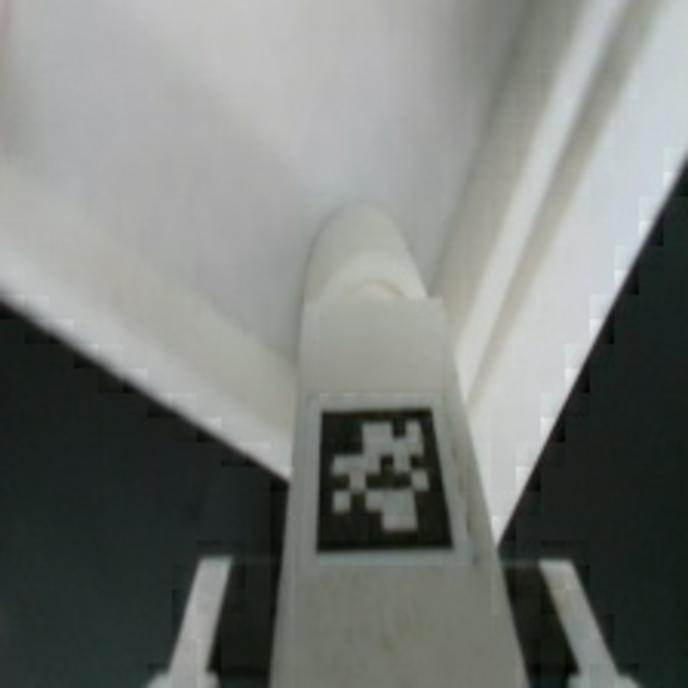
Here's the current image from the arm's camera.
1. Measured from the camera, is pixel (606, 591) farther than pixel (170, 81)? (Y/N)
Y
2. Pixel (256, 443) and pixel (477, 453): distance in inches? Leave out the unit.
2.3
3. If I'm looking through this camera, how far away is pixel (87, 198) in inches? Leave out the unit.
5.2
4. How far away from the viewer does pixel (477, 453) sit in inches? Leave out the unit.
5.1
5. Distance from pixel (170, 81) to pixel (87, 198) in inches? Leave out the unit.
1.2
